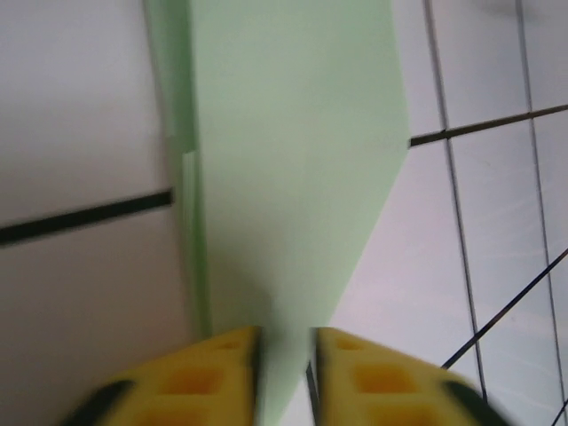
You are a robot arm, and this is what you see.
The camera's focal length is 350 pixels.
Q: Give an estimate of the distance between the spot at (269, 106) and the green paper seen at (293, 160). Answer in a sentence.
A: The spot at (269, 106) and the green paper seen at (293, 160) sit about 0.017 m from each other.
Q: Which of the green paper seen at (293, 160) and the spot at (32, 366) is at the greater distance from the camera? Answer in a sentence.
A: Between the green paper seen at (293, 160) and the spot at (32, 366), the object deeper in the scene is the green paper seen at (293, 160).
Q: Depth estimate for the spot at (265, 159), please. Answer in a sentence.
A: Looking through the camera, the spot at (265, 159) is about 0.102 m away.
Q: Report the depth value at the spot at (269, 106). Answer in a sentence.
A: Looking through the camera, the spot at (269, 106) is about 0.103 m away.
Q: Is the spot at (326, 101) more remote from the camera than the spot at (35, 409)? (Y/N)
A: Y
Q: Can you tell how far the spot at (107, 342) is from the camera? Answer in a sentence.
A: From the lens, the spot at (107, 342) is about 0.077 m away.
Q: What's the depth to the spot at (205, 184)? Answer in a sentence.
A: The distance between the lens and the spot at (205, 184) is 0.091 m.
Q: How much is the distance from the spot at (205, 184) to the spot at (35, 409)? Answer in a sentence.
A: A string stretched from the spot at (205, 184) to the spot at (35, 409) would measure 0.059 m.
